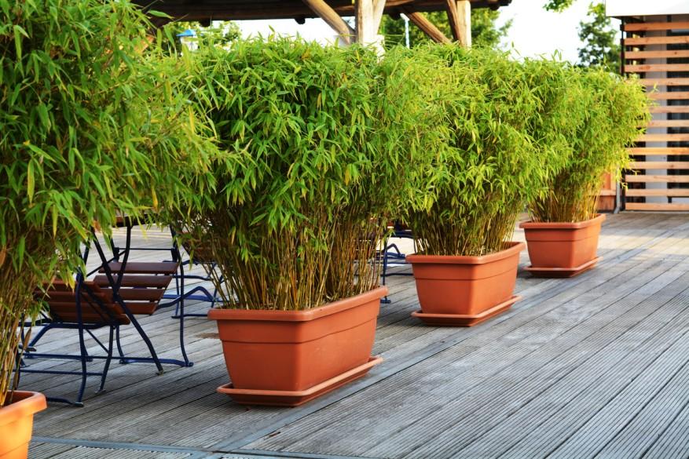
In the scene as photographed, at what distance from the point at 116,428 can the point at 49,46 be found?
2413 millimetres

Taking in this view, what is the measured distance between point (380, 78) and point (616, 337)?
266cm

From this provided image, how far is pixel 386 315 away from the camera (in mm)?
9878

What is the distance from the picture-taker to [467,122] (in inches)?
337

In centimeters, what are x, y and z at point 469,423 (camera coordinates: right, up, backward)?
(47, -73, -589)

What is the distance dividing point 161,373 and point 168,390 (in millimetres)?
517

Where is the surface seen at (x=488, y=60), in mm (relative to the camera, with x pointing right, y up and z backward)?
(848, 1001, -9216)

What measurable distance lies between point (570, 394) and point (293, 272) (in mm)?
1275

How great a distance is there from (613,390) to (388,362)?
55.3 inches

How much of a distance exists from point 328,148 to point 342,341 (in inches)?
41.8

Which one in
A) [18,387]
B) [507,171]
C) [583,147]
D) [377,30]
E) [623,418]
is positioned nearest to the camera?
[623,418]

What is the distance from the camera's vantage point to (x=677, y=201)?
22297mm

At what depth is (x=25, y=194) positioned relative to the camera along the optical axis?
154 inches

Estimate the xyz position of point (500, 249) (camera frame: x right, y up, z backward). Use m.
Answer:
(0.99, -0.13, -9.99)

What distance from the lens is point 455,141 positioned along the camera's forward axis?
29.1 feet

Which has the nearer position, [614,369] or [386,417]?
[386,417]

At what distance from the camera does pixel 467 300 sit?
29.8ft

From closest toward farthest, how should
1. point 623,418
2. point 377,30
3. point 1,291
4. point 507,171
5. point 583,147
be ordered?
point 1,291 → point 623,418 → point 507,171 → point 583,147 → point 377,30

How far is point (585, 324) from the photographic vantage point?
29.9ft

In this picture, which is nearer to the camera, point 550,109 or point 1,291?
point 1,291

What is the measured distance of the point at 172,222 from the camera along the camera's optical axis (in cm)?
631

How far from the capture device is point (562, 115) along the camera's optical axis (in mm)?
10050

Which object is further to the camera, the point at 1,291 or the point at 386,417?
the point at 386,417
